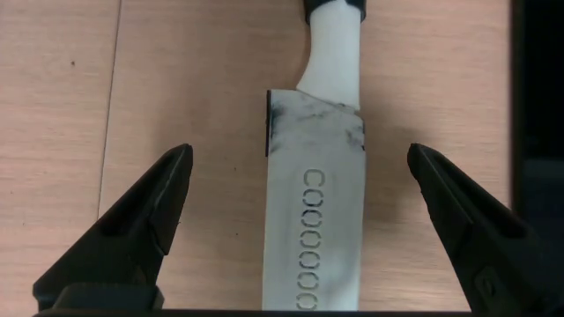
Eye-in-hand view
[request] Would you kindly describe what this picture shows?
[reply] Two black gripper fingers are on either side of a flat grey tool with a row of oval marks and a white and black narrow end, lying on a wood-look surface with something dark along the right edge.
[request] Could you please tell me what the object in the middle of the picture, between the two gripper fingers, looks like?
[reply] A flat grey tool with oval marks
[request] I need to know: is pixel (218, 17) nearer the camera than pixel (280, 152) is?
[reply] No.
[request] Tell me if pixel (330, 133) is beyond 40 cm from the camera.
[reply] No.
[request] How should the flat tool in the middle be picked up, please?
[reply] Grip it gently but firmly by its narrow end, and keep clear of the edges of the flat part in case they are sharp.
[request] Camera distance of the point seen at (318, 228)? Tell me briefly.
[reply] Roughly 13.8 cm.
